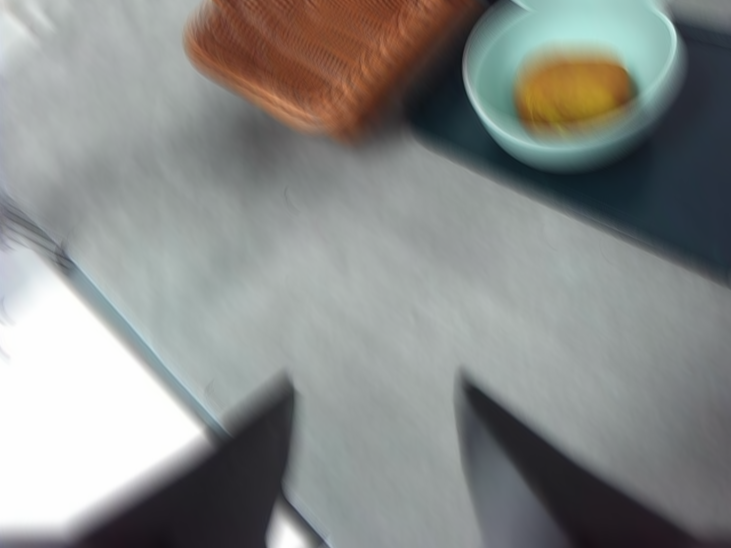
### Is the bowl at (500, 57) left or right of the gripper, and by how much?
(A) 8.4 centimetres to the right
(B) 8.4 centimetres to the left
A

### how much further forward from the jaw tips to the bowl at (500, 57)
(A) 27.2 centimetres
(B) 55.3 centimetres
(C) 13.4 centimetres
A

